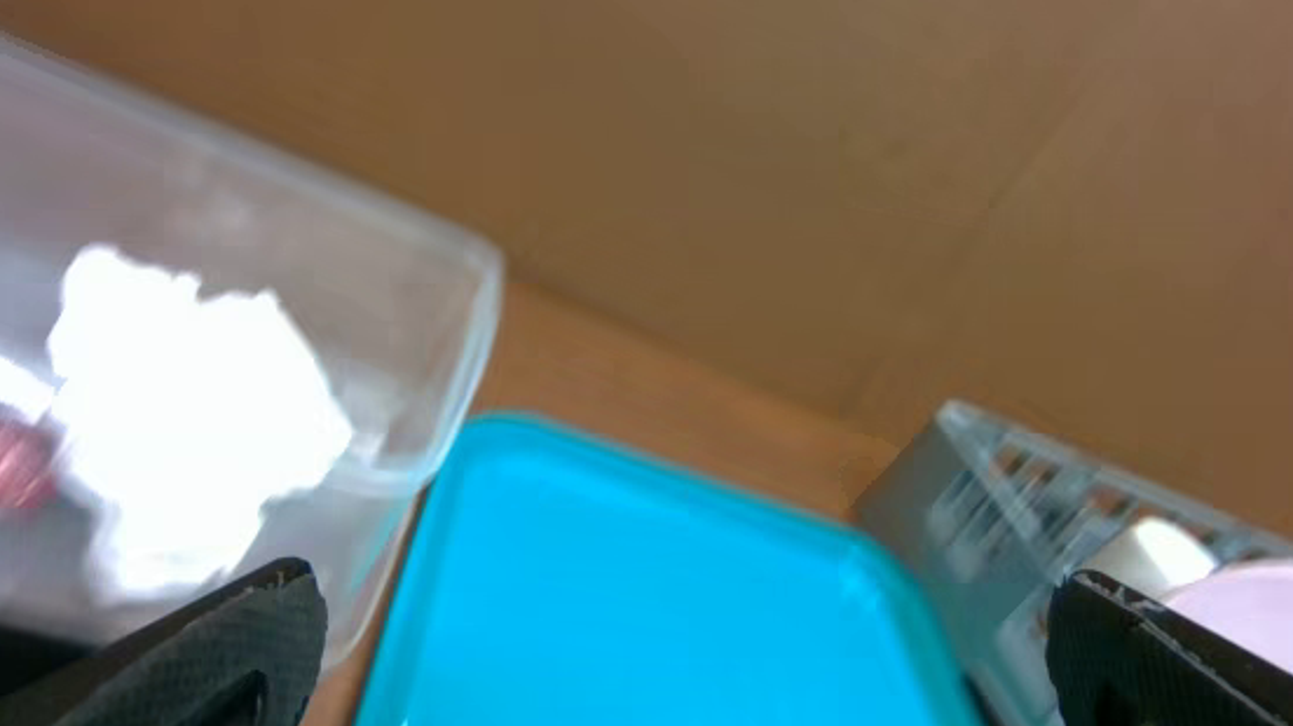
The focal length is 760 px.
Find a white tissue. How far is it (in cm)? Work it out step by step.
Location: (197, 411)
Edge pixels: (67, 441), (317, 362)
Size in the image = √((317 − 67)² + (441 − 362)²) = 262 px
Real size ≈ 10.0 cm
Distance = focal length × real size ÷ size in the image = 760 × 10.0 ÷ 262 = 29.0 cm
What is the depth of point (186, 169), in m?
0.339
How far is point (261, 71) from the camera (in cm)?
53.8
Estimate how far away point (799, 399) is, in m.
0.690
